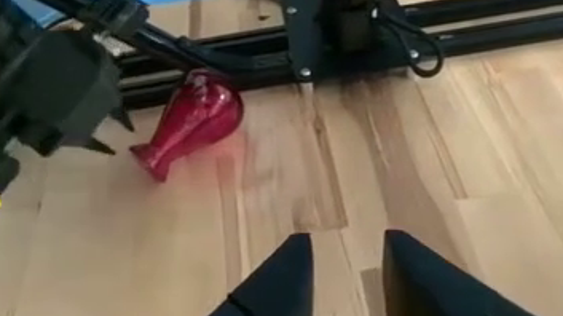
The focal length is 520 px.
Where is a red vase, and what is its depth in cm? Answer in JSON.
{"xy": [201, 117], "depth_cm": 46.1}
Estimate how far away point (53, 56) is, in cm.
34.0
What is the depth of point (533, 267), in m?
0.376
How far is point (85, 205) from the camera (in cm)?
45.6
